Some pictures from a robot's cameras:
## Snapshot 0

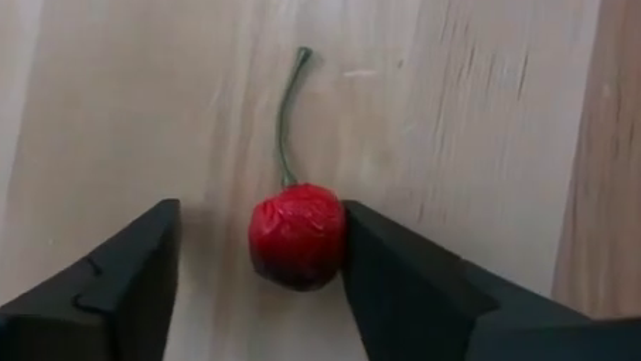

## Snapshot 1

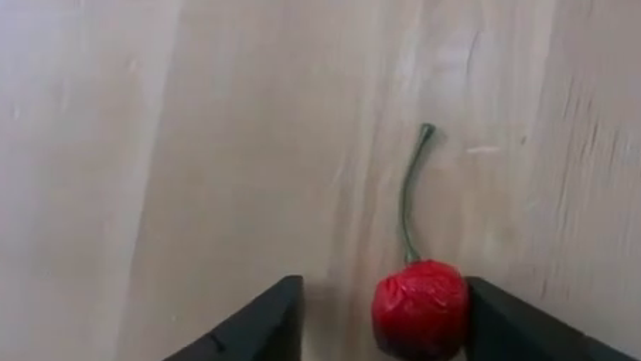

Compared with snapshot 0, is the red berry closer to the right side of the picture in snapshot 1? Yes.
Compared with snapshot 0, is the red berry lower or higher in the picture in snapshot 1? Lower.
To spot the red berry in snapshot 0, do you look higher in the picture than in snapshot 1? Yes.
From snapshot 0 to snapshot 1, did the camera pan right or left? Left.
